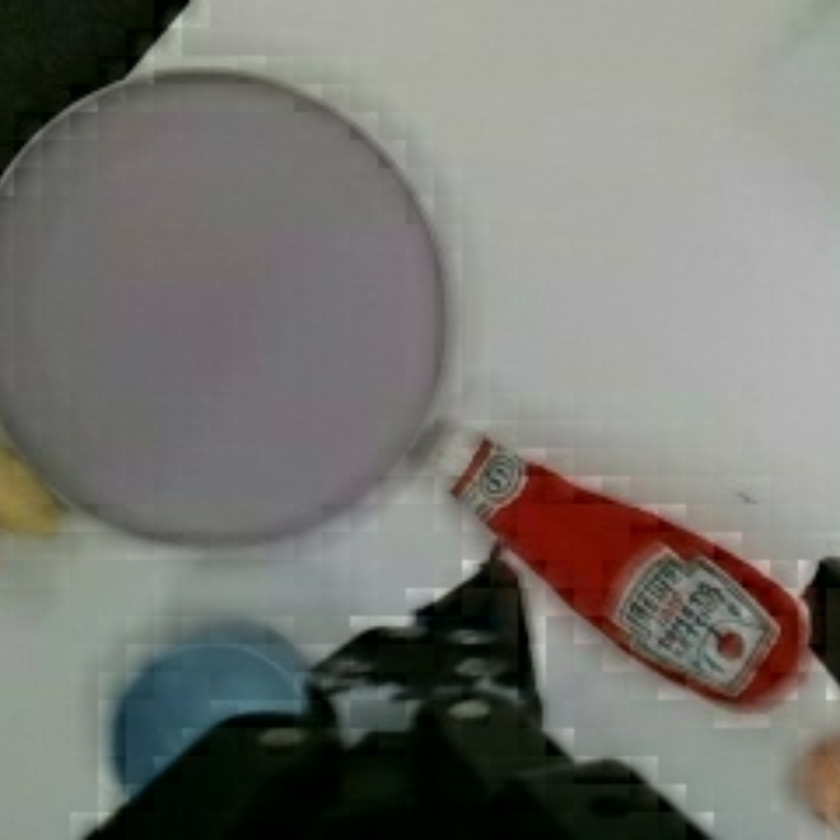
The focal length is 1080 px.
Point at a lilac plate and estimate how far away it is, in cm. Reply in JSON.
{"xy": [208, 302], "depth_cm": 56.1}
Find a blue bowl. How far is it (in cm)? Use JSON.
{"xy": [197, 698], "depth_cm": 54.8}
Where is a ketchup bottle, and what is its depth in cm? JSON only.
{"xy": [635, 586], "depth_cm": 51.9}
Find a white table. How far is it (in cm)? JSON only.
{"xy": [792, 264], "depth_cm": 59.0}
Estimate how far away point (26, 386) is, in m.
0.547
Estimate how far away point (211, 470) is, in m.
0.557
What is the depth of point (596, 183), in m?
0.587
